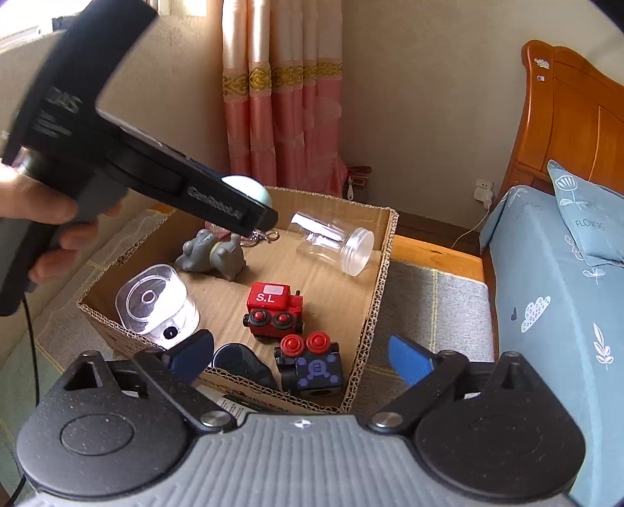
1. Is the distance from the camera to the point at (x=168, y=339) smaller than the distance from the camera to the point at (x=59, y=221)?
no
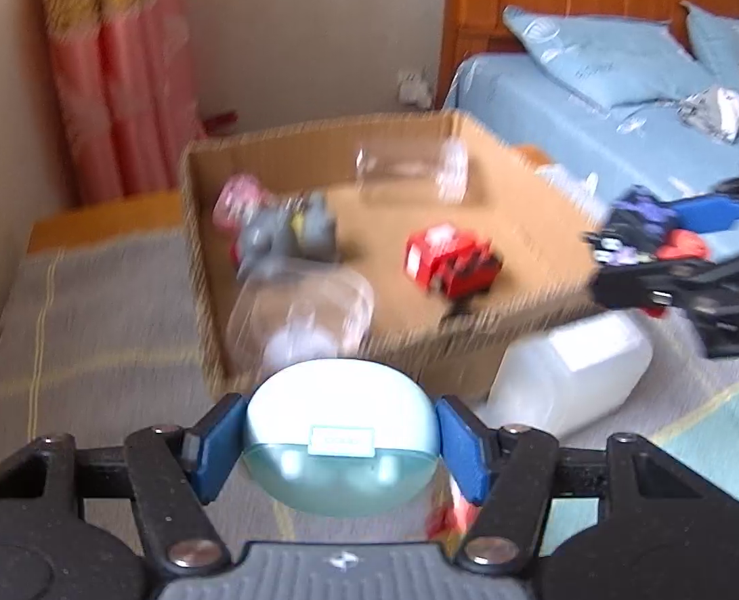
2. Is the distance from the camera to the point at (x=574, y=133) smaller than the distance from the camera to the point at (x=36, y=317)?
no
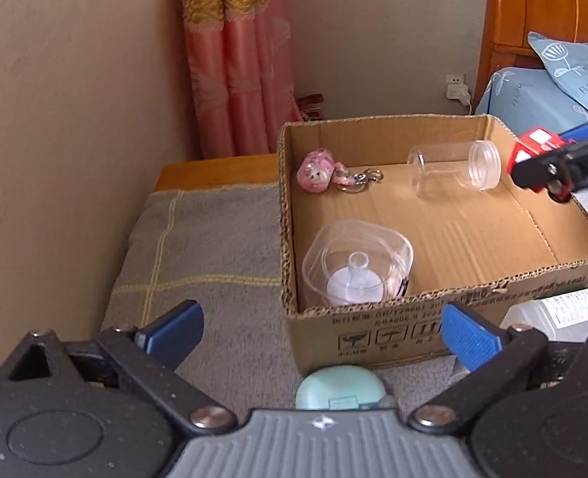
3. Is the distance from the camera to the point at (x=258, y=159) smaller than the distance from the camera to the point at (x=84, y=110)?
no
